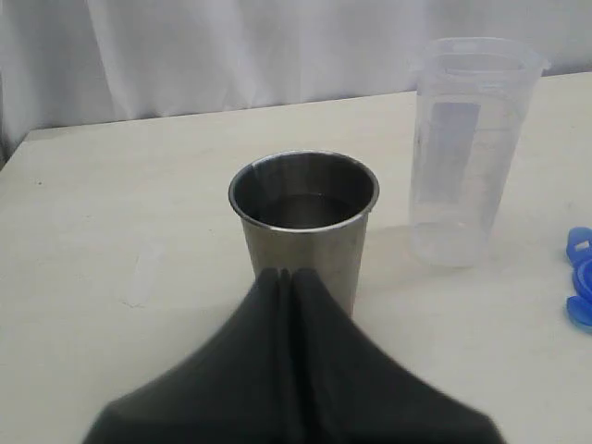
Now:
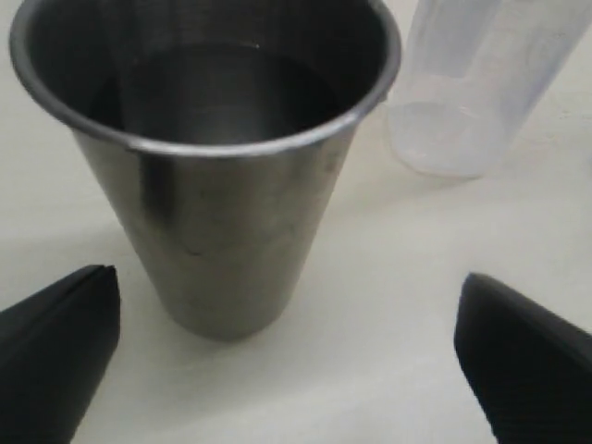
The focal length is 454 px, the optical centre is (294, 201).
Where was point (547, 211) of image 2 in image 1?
[521, 287]
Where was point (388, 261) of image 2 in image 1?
[411, 318]
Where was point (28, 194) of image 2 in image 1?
[194, 283]
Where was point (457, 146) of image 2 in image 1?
[451, 246]
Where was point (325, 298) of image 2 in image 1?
[370, 338]
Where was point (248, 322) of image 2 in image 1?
hidden
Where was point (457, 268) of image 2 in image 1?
[457, 322]
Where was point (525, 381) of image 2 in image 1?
on the gripper
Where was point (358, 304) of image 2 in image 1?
[392, 342]
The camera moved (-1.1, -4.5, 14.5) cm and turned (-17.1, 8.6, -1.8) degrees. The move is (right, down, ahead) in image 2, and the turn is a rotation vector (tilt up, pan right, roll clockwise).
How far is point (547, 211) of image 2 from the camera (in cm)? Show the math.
Match in image 1: (521, 287)
Lens distortion: small
Corrected for the turn = (521, 287) rotated by (17.1, -8.6, 1.8) degrees = (438, 155)
Disparity in x = 438 − 547 = -109 px
Pixels from centre = 438 − 294 = 144 px
Depth = (focal length × move right − pixels from centre × move ahead) / disparity = (454 × (-1.1) − 144 × 14.5) / (-109) = (-499.4 − 2088) / (-109) = -2587.4 / (-109) = 23.7 cm
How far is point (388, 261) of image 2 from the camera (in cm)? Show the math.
Match in image 1: (411, 318)
Lens distortion: small
Corrected for the turn = (411, 318) rotated by (17.1, -8.6, 1.8) degrees = (336, 181)
Disparity in y = 181 − 261 = -80 px
Pixels from centre = 181 − 201 = -20 px
Depth = (focal length × move down − pixels from centre × move ahead) / disparity = (454 × (-4.5) − (-20) × 14.5) / (-80) = (-2043 − (-290)) / (-80) = -1753 / (-80) = 21.9 cm
